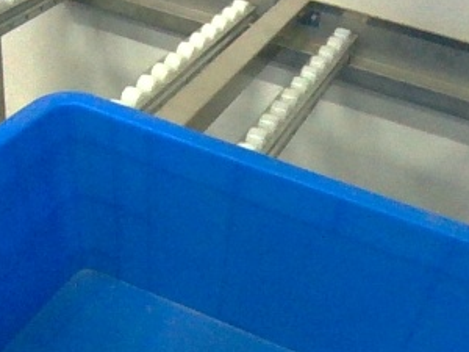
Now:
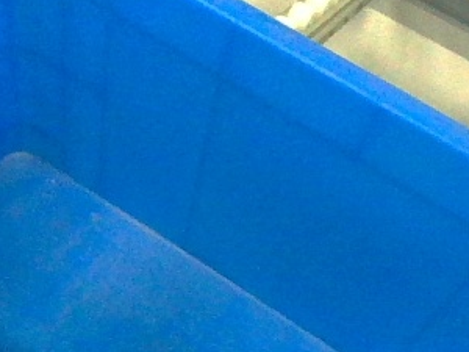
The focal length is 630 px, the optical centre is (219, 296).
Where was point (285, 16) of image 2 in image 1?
[257, 127]
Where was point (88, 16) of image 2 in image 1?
[134, 170]
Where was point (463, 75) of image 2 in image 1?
[409, 140]
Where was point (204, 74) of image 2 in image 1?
[221, 196]
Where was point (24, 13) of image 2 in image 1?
[85, 174]
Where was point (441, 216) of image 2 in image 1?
[398, 261]
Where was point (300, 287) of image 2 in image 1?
[313, 329]
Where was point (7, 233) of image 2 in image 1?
[89, 330]
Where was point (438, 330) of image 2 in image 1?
[416, 341]
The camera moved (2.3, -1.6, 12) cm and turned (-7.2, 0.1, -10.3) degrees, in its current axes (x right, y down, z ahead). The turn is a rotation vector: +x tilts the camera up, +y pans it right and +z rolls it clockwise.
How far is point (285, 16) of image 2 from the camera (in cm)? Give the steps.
Match in image 1: (257, 127)
Lens distortion: small
With the camera's turn undone = (257, 127) rotated by (7.2, -0.1, 10.3) degrees = (296, 49)
Parallax in y = 49 - 16 = 33 px
Pixels from centre = 49 - 296 = -247 px
Depth = (focal length * move down - pixels from centre * move ahead) / parallax = (630 * (-1.6) - (-247) * 12) / 33 = (-1008 - (-2964)) / 33 = 1956 / 33 = 59.3 cm
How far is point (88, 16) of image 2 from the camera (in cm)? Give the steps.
Match in image 1: (134, 170)
Lens distortion: small
With the camera's turn undone = (134, 170) rotated by (7.2, -0.1, 10.3) degrees = (162, 71)
Parallax in x = 162 - 88 = 74 px
Pixels from centre = 162 - 219 = -57 px
Depth = (focal length * move right - pixels from centre * move ahead) / parallax = (630 * 2.3 - (-57) * 12) / 74 = (1449 - (-684)) / 74 = 2133 / 74 = 28.8 cm
